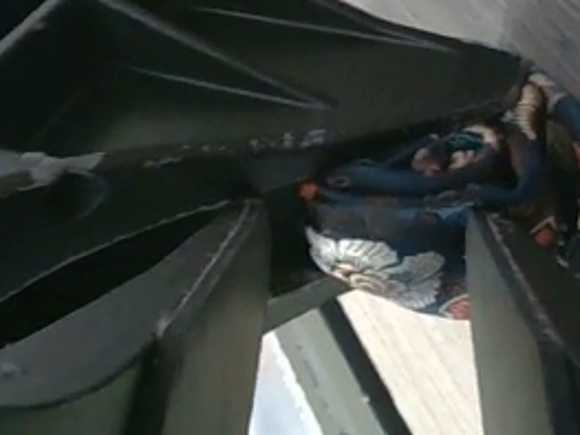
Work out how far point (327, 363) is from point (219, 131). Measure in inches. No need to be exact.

11

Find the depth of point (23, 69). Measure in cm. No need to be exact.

14

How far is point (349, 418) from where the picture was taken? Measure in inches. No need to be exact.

16

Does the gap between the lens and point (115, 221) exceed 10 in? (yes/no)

no

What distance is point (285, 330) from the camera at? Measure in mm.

487

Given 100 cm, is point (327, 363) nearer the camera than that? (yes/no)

yes

